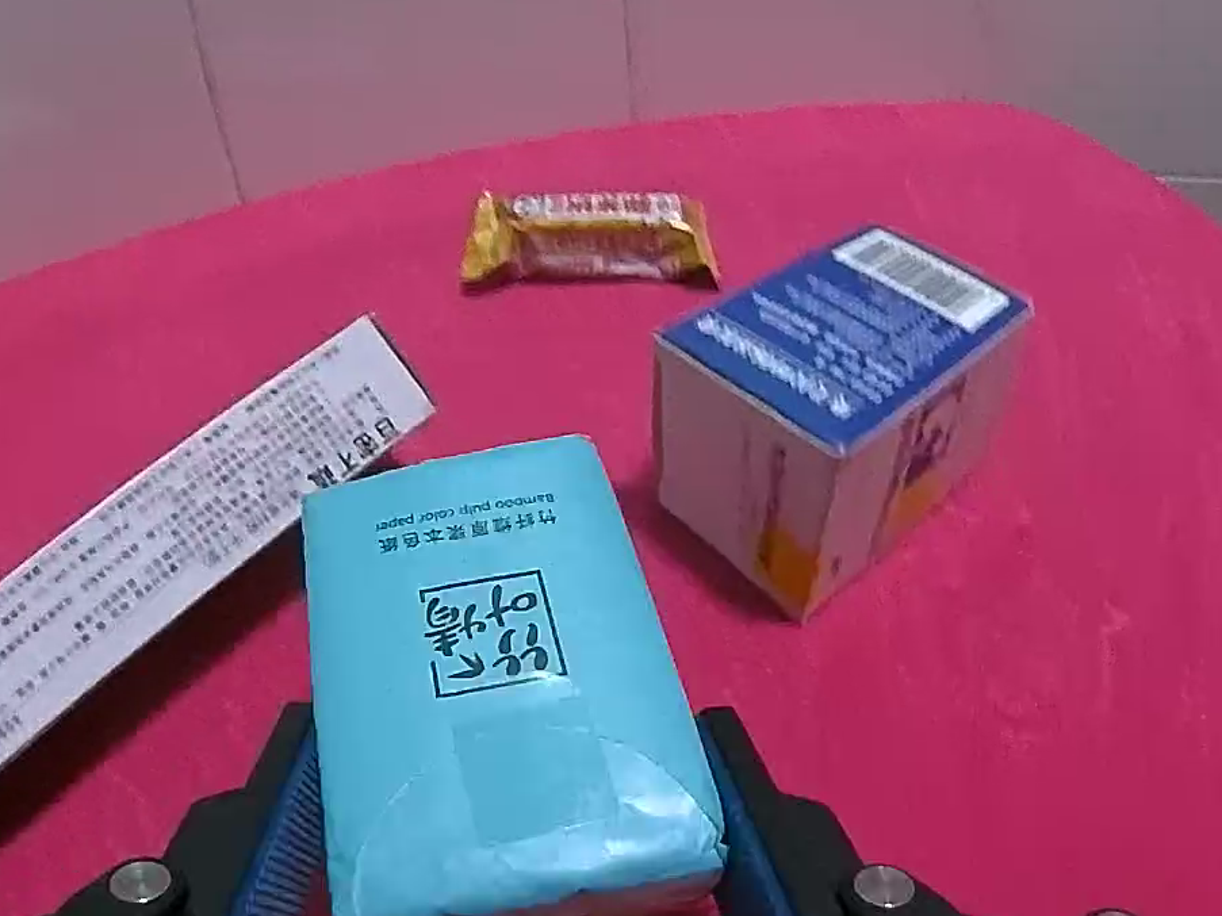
(1) Going by the image alone, is the yellow snack bar on the right or the left of the blue-topped carton at (842, 410)?
Solution: left
(2) To end up at the yellow snack bar, does the blue-topped carton at (842, 410) have to move farther from the camera or closer to it?
Solution: farther
(3) If the robot picked up the yellow snack bar, which way would it have to carry it in the image to reach the blue-topped carton at (842, 410), down or up?
Solution: down
